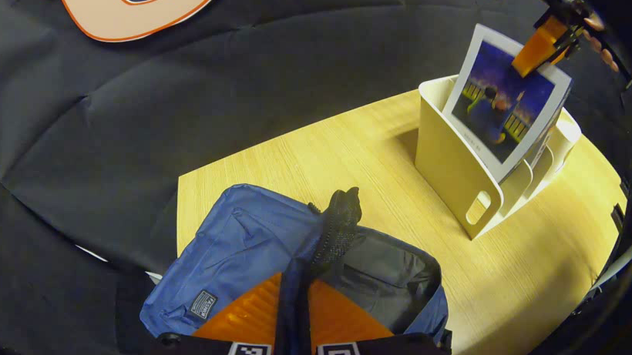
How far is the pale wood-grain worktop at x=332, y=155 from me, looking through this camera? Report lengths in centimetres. 56.2 cm
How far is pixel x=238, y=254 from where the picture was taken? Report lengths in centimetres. 31.4 cm
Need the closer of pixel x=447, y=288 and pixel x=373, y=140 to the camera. pixel x=447, y=288
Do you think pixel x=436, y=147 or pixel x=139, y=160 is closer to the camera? pixel x=436, y=147
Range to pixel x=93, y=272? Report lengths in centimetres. 37.3 cm
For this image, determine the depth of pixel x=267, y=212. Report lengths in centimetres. 35.2 cm
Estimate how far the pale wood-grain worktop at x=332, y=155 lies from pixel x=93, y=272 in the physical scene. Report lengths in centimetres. 68.6 cm
